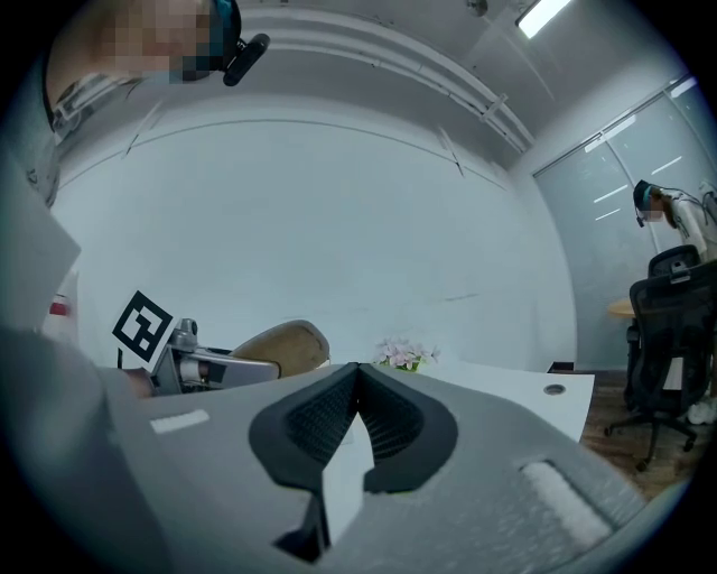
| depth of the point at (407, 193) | 83.8 centimeters |
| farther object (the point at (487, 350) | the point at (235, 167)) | The point at (487, 350) |
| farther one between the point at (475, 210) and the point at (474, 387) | The point at (475, 210) |
